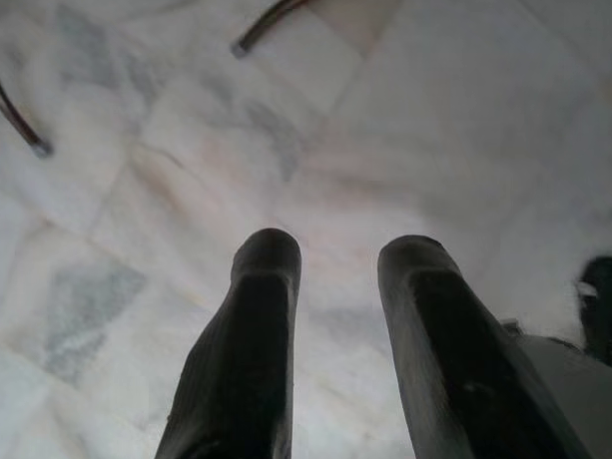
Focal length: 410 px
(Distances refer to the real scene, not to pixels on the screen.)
Measured point to point, the spot at column 163, row 67 and the spot at column 55, row 379 are 587 mm apart.
Between the spot at column 55, row 379 and the spot at column 378, row 235, the one closer to the camera is the spot at column 378, row 235.
Measured from the camera, the spot at column 311, row 186 sits behind the spot at column 462, row 298 by 585 mm.
The segment joining the spot at column 135, row 413 and the spot at column 462, row 298 has a length of 779 mm.
The vector from the spot at column 378, row 235 to the spot at column 311, row 186 has a length of 132 mm.
The z-distance from the camera to the spot at column 437, row 205 is 623 mm.
